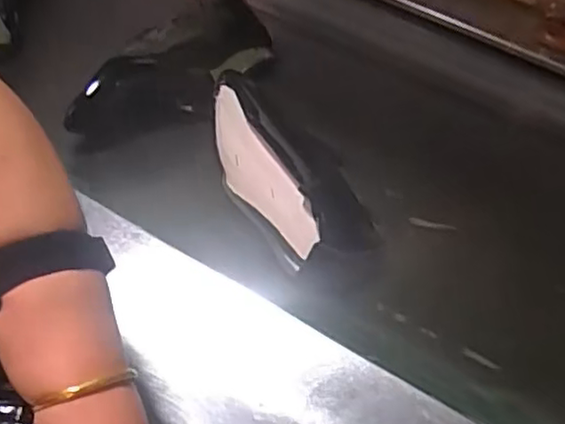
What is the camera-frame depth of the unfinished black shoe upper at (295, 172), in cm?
64.5
